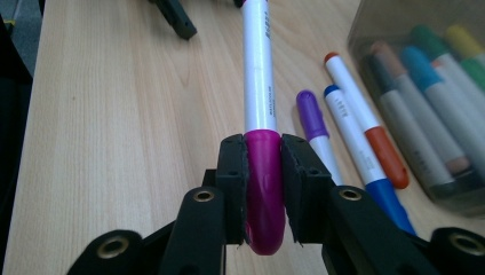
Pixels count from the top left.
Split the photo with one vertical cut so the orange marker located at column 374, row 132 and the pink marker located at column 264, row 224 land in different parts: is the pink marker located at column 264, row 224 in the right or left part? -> left
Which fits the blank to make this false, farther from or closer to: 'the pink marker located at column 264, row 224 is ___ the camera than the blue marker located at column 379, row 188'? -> farther from
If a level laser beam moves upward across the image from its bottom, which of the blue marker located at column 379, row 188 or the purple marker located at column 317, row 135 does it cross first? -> the blue marker
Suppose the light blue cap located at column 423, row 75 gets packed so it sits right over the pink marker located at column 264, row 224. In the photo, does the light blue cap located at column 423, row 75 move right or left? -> left
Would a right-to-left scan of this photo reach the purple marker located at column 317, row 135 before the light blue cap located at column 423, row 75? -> no
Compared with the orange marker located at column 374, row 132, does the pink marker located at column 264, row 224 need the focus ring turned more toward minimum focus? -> yes
